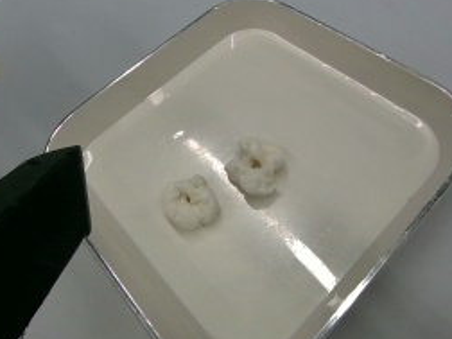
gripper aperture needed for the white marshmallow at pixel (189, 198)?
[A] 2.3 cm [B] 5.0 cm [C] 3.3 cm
[A] 2.3 cm
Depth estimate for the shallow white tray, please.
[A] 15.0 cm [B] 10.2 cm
[A] 15.0 cm
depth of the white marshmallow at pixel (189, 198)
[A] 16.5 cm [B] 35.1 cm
[A] 16.5 cm
